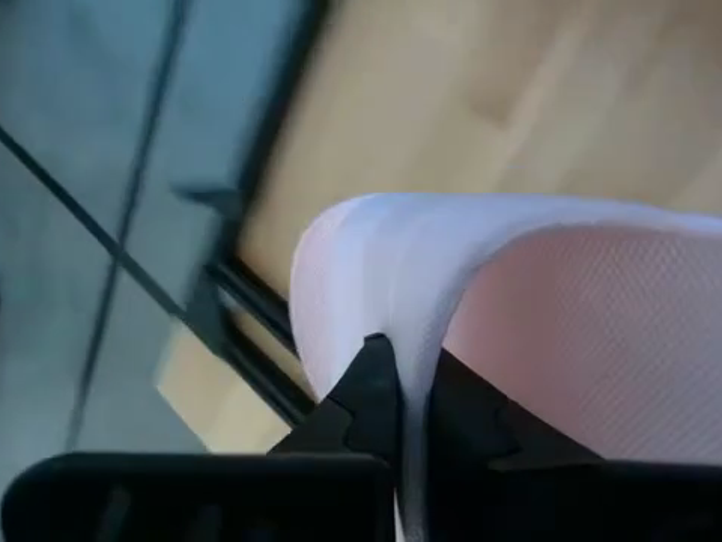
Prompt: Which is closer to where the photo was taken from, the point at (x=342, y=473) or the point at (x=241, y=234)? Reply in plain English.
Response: Going with the point at (x=342, y=473).

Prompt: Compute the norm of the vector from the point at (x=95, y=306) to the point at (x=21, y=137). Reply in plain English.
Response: ~0.95 m

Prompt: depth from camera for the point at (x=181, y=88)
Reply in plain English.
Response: Roughly 1.67 m from the viewpoint.

